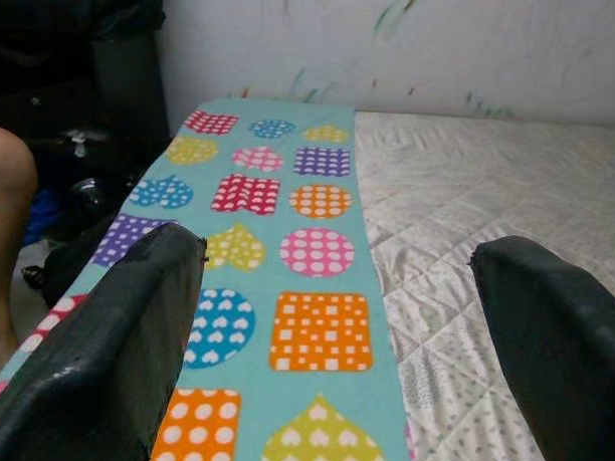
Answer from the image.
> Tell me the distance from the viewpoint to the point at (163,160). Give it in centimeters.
approximately 92.6 cm
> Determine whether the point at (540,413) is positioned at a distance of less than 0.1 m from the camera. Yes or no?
yes
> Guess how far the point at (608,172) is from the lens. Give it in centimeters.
approximately 101.0 cm
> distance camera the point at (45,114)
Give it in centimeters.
approximately 98.4 cm
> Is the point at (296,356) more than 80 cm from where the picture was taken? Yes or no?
no
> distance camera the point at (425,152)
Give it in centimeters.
approximately 105.5 cm
